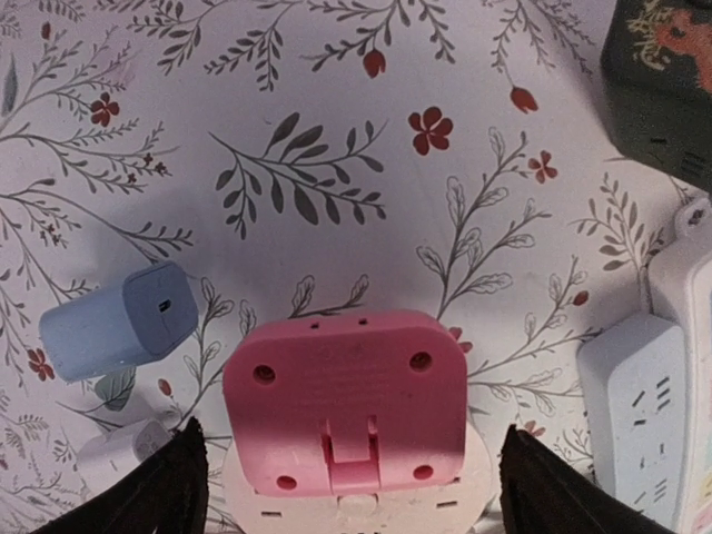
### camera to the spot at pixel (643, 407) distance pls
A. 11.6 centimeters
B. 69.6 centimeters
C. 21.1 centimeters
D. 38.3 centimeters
A

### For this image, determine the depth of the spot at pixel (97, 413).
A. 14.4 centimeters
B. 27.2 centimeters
A

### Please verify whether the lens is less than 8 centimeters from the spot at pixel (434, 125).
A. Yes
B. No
B

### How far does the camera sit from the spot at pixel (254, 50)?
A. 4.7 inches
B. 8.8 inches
A

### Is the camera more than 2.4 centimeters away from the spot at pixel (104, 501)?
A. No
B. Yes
B

